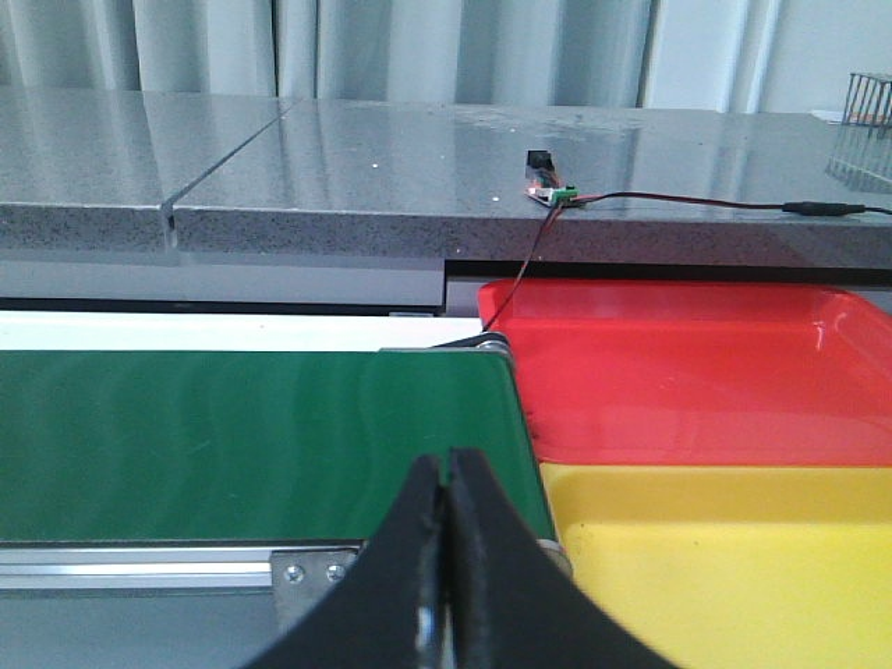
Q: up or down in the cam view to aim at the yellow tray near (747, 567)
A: down
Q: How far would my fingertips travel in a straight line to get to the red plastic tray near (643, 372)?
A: 43.2 cm
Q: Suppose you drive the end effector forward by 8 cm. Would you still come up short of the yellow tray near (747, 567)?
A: yes
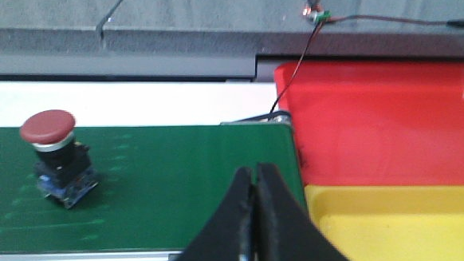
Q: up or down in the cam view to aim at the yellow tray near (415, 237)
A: down
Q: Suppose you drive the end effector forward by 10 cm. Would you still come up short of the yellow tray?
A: yes
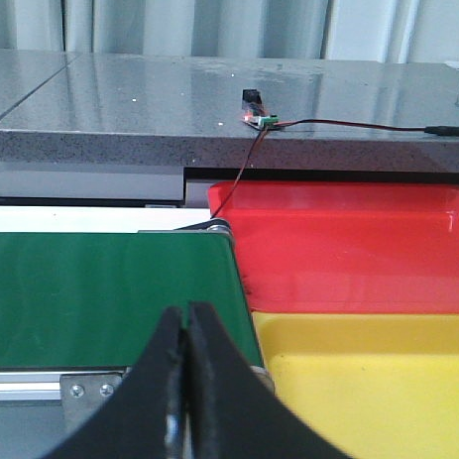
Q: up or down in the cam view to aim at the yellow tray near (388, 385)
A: down
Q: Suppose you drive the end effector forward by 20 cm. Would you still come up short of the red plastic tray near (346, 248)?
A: yes
